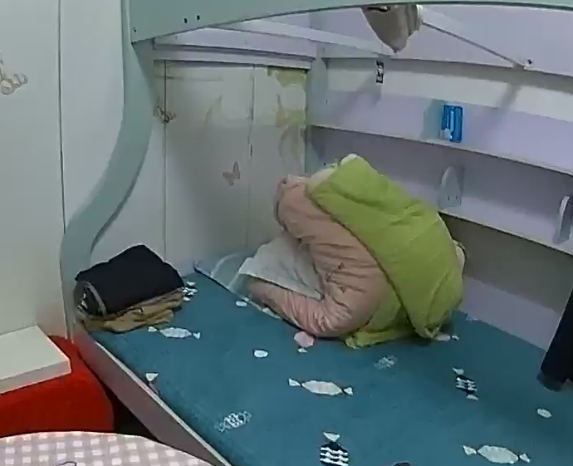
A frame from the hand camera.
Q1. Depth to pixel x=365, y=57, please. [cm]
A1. 206.6 cm.

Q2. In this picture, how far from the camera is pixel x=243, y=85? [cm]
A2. 199.6 cm.

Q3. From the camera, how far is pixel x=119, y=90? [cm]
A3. 164.9 cm.

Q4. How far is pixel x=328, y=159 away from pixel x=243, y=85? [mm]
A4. 509 mm.

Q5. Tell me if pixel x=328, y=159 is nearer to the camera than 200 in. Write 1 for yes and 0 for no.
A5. 1

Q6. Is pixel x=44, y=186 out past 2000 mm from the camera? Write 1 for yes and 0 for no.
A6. 0

